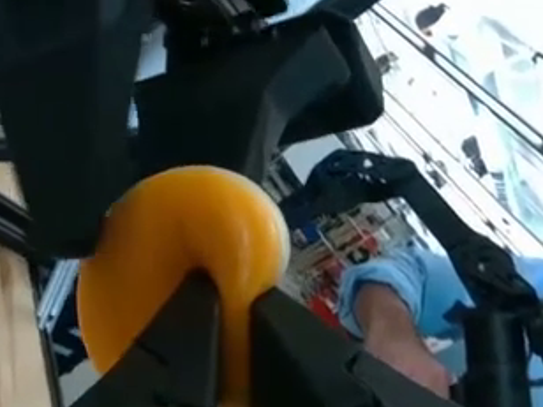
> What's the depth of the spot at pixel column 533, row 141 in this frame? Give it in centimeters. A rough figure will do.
323 cm.
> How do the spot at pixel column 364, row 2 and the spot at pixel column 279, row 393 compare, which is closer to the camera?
Closer: the spot at pixel column 279, row 393
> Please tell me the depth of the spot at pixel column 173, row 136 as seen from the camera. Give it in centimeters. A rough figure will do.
Approximately 15 cm.
